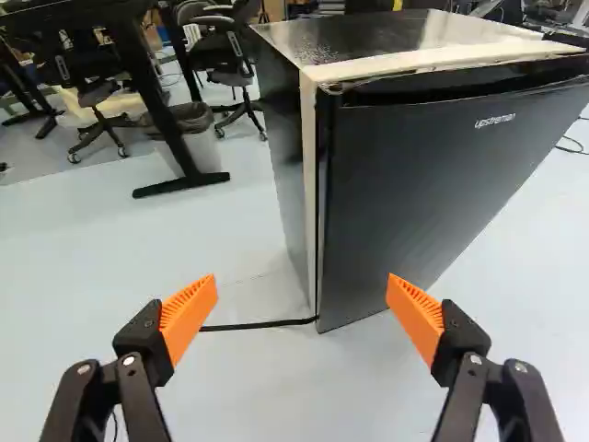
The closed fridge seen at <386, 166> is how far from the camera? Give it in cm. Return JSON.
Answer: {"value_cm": 28.6}
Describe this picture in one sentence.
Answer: A gripper with two orange-tipped fingers is in front of a small dark fridge on a pale floor, with office chairs and desks in the background.
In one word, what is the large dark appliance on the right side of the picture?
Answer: Fridge
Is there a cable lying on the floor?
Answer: Yes, there is.
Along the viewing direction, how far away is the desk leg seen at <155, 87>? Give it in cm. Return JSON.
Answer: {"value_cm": 88.5}
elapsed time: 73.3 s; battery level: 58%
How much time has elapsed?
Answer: The elapsed time is 73.3 s.
